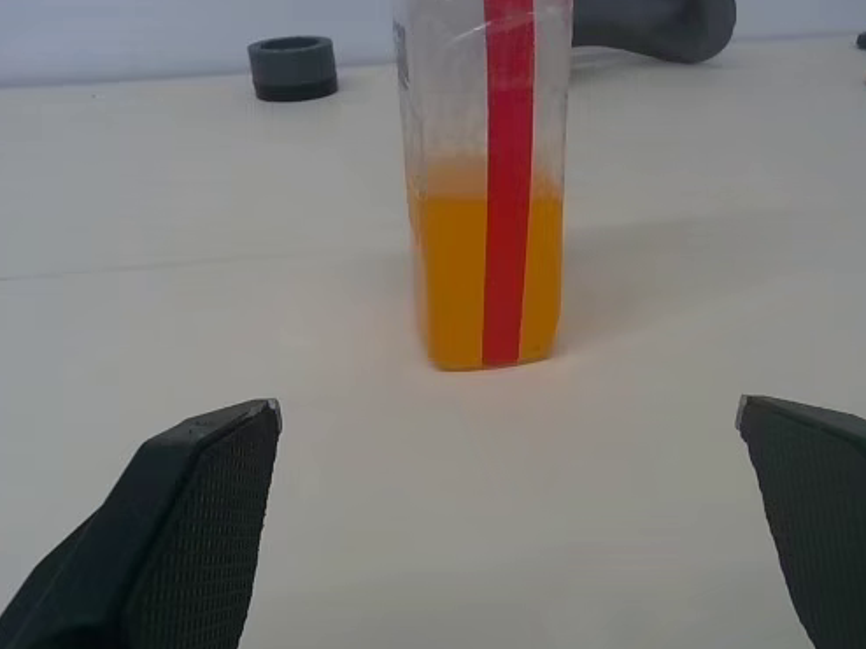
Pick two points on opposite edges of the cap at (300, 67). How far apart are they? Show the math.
Real size ≈ 5.8 cm
Opposite edges: (253, 74), (333, 63)
Size in pixels = √((333 − 253)² + (74 − 63)²) = 81 px
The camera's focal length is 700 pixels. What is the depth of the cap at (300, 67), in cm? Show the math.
Distance from the camera = focal length × real size / size in pixels = 700 × 5.8 / 81 = 50.1 cm
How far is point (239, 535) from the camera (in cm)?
8.5
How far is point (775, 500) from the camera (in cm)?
9.3
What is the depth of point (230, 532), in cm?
8.2
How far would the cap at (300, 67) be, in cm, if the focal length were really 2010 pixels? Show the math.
Distance from the camera = focal length × real size / size in pixels = 2010 × 5.8 / 81 = 143.9 cm
